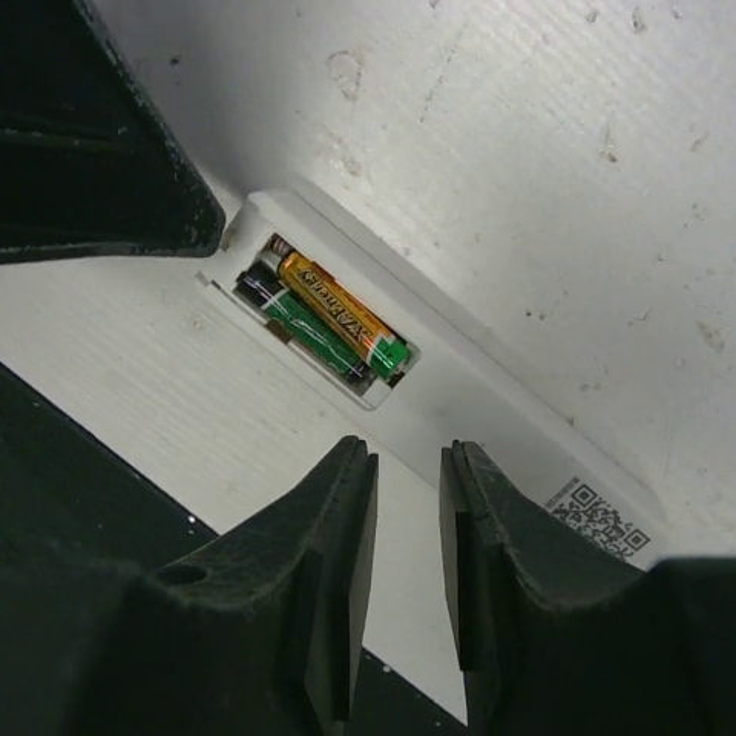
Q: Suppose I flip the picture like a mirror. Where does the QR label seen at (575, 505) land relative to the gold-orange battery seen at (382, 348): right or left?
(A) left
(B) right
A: (A)
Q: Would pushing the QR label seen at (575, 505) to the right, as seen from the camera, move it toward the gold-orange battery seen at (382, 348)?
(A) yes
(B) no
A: (B)
